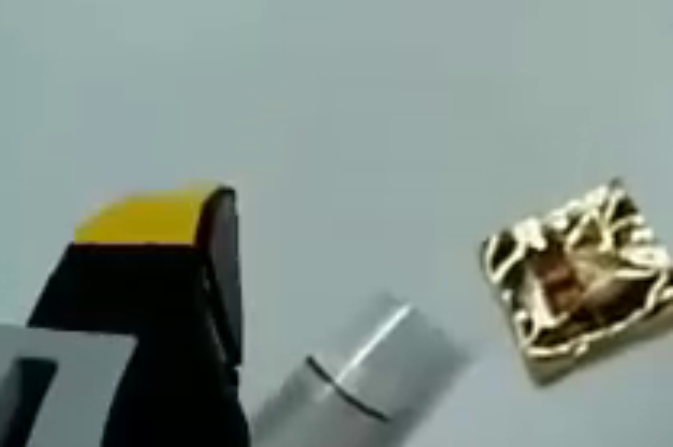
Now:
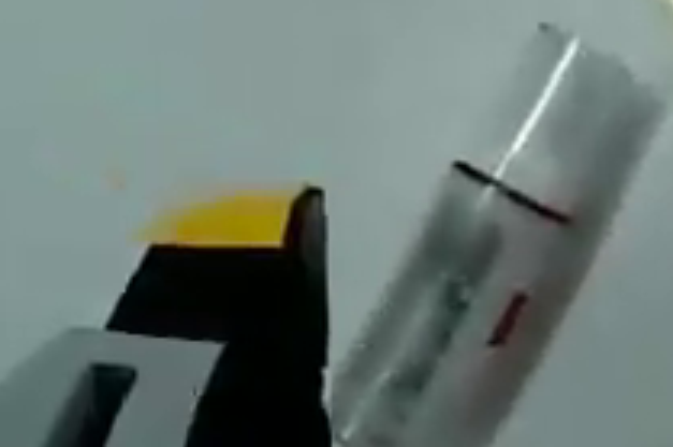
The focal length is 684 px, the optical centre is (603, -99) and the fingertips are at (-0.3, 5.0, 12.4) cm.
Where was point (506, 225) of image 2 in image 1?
[336, 410]
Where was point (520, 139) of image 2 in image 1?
[356, 359]
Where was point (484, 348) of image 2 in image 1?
out of view
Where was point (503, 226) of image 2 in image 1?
[335, 410]
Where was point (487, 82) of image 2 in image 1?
[344, 313]
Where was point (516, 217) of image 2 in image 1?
[344, 407]
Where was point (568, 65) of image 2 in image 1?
[399, 320]
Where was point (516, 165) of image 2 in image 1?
[351, 375]
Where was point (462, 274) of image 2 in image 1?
[301, 432]
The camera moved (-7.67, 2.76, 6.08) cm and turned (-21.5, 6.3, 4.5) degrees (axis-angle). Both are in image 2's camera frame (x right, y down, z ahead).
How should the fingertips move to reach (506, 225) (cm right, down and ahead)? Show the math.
In image 1: (336, 410)
Lens distortion: too large to triangulate
Estimated depth: about 14.1 cm
Right of the camera: about -2.2 cm
Down from the camera: about 7.3 cm
From the fingertips = (right, down, depth) - fingertips = (-2.2, 7.3, 14.1) - (-0.3, 5.0, 12.4) = (-1.9, 2.3, 1.7) cm
Is that point where the fingertips would close? no
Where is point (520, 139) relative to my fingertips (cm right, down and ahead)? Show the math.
In image 1: (356, 359)
Lens distortion: too large to triangulate
Estimated depth: about 15.4 cm
Right of the camera: about -2.0 cm
Down from the camera: about 5.6 cm
From the fingertips = (right, down, depth) - fingertips = (-2.0, 5.6, 15.4) - (-0.3, 5.0, 12.4) = (-1.7, 0.6, 3.0) cm
Is that point where the fingertips would close? no
